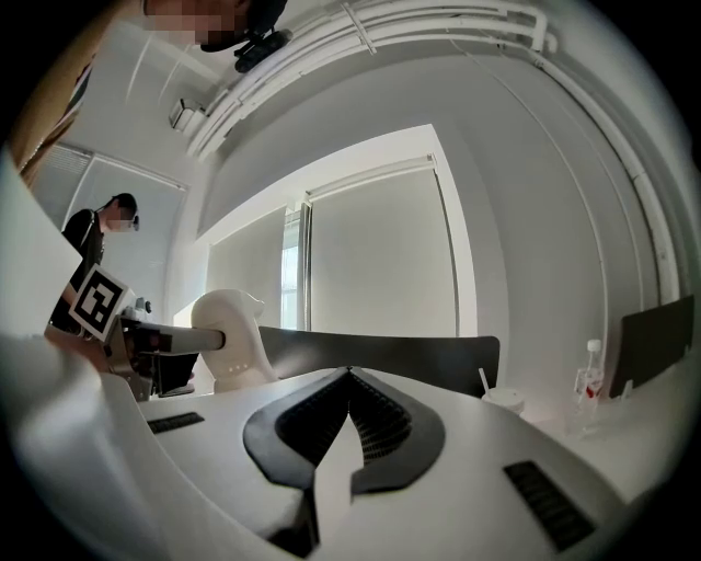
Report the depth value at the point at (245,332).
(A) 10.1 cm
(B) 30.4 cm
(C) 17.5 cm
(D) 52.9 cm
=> (C) 17.5 cm
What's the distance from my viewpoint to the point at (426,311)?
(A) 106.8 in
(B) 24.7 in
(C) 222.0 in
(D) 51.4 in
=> (B) 24.7 in
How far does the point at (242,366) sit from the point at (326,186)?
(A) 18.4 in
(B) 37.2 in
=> (B) 37.2 in
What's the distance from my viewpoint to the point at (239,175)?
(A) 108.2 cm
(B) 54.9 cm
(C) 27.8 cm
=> (A) 108.2 cm
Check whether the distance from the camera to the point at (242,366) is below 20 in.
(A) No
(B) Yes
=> (B) Yes
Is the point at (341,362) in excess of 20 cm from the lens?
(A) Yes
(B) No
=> (A) Yes
